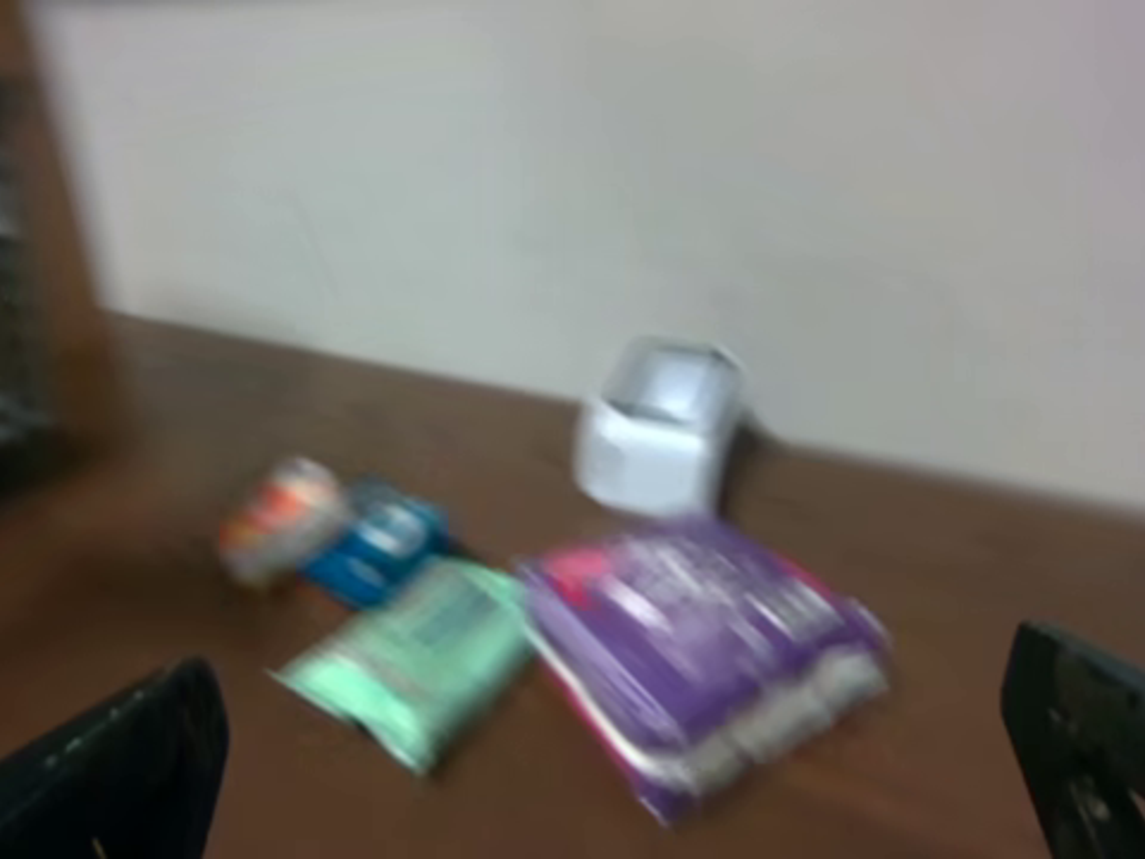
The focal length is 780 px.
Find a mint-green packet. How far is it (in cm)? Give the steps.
Location: (418, 664)
Endpoints: (378, 611), (483, 708)
Size in pixels = √((483 − 378)² + (708 − 611)²) = 143 px
True size ≈ 6.9 cm
Depth = focal length × true size / size in pixels = 780 × 6.9 / 143 = 37.6 cm
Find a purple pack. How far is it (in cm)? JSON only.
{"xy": [709, 654], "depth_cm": 31.4}
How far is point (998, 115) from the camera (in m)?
0.488
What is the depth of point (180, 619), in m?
0.420
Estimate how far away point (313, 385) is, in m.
0.743
